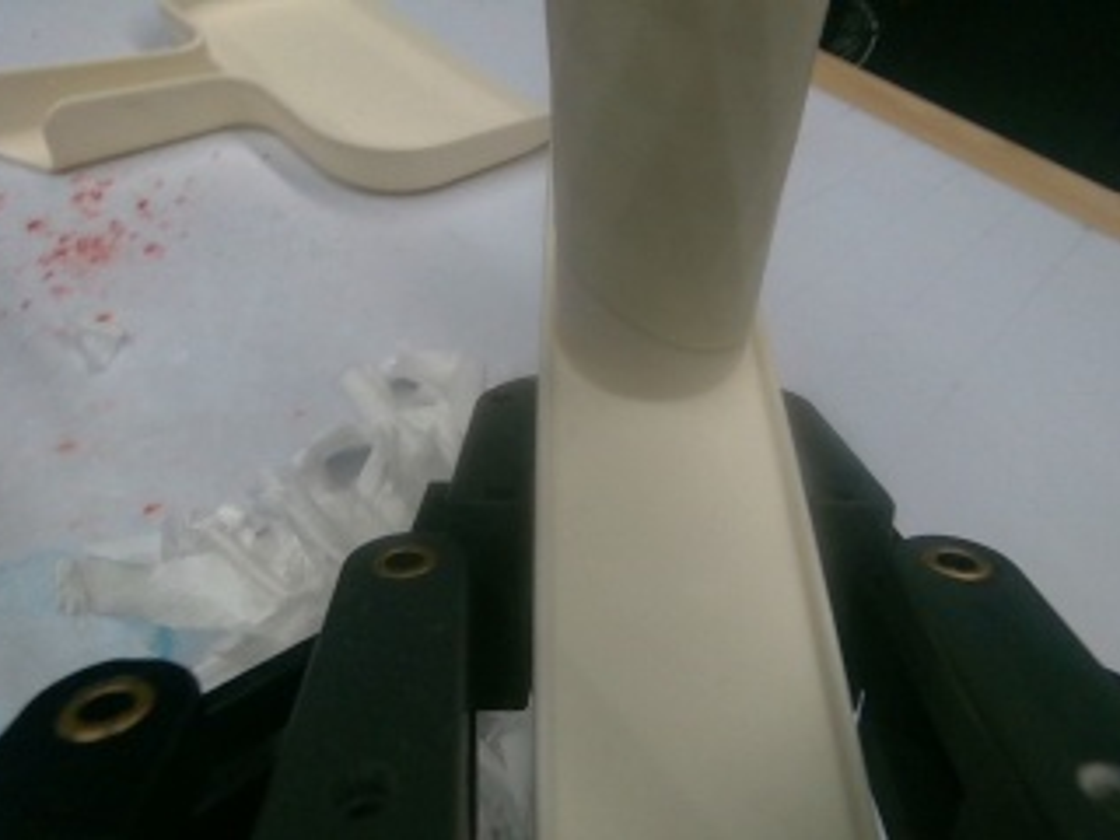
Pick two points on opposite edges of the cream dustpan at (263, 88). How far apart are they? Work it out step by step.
True size ~ 18.2 cm
Edge pixels: (10, 73), (530, 105)
Apparent size = sqrt((530 - 10)**2 + (105 - 73)**2) = 521 px
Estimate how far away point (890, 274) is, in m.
0.28
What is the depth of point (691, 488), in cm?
8.3
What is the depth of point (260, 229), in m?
0.25
